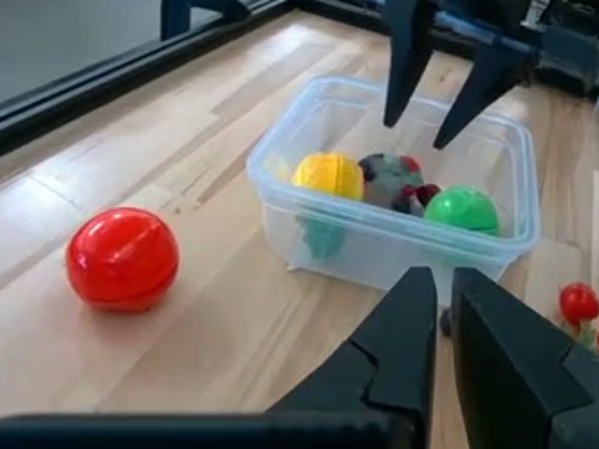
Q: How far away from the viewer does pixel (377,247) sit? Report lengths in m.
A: 0.336
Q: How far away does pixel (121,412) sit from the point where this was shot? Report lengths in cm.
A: 28.1
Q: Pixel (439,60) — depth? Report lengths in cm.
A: 70.8
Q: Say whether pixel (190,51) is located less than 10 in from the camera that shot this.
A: no
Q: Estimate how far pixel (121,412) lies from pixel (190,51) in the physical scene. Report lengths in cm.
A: 41.0
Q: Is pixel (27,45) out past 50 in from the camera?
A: yes
